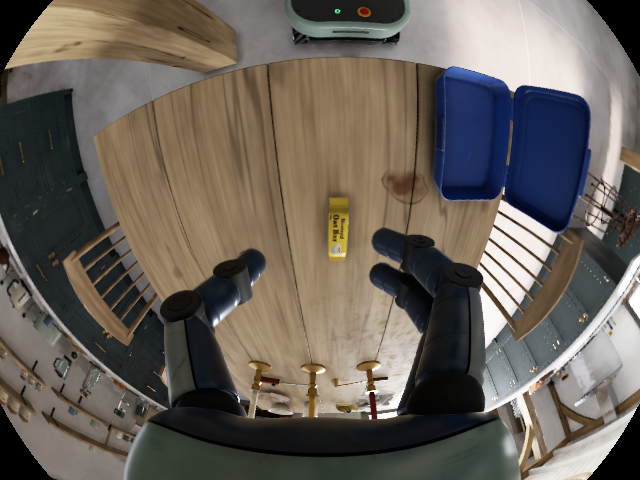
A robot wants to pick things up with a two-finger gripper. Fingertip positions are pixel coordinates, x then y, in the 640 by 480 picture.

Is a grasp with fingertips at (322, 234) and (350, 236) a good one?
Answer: Yes

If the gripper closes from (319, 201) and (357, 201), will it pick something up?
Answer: No

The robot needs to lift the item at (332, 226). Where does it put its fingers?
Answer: [[322, 230], [352, 230]]

